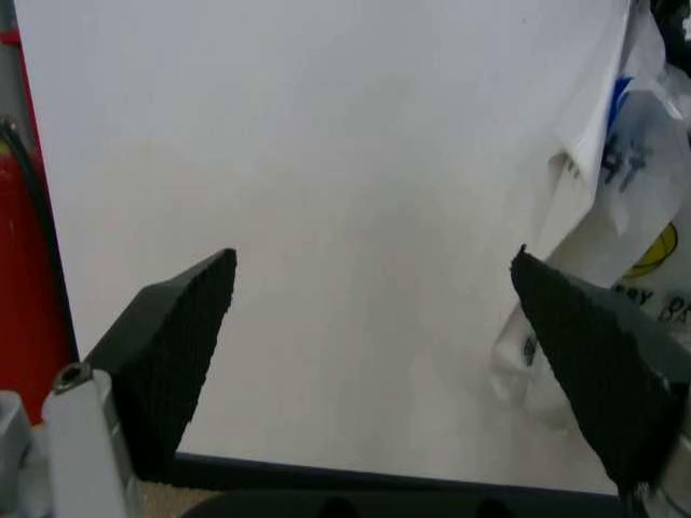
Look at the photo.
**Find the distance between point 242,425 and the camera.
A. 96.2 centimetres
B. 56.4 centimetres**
B

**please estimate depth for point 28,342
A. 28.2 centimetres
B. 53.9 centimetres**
B

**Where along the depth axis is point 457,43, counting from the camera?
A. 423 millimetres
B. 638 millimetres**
A

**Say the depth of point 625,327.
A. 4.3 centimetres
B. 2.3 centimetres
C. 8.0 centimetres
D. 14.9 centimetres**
C

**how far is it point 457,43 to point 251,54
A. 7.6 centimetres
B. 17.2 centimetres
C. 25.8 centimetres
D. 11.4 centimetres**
C

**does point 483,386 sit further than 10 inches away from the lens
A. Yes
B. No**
A

